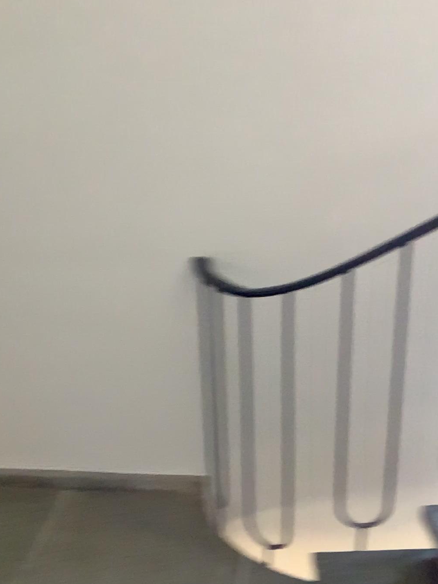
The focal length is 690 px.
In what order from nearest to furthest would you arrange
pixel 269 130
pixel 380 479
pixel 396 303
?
1. pixel 269 130
2. pixel 396 303
3. pixel 380 479

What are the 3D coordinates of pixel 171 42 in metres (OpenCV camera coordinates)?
(-0.13, -0.70, 1.95)

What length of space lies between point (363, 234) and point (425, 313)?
32 cm

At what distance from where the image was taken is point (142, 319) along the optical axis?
2.27 m

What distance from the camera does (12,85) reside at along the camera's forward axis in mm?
2036

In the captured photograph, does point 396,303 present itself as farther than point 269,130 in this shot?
Yes

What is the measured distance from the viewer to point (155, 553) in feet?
7.19

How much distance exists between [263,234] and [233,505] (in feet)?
3.36

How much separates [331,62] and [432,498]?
148cm

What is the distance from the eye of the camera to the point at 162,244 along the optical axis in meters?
2.17

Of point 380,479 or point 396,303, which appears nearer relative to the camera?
point 396,303

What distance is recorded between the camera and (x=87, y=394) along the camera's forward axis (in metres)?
2.39

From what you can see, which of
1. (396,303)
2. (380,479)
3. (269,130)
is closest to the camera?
(269,130)

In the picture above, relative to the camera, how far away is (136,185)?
211 centimetres

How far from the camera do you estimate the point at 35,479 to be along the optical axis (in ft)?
8.28

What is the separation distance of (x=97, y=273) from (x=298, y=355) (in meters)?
0.71

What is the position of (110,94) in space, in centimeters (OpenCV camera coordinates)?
(-32, -57, 202)

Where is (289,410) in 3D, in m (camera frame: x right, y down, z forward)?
(0.24, 0.40, 2.33)

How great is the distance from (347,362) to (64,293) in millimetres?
951

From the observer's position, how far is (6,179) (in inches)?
84.4

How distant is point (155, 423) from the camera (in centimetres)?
241

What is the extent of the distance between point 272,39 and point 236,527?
1.68m

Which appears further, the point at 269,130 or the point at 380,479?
the point at 380,479
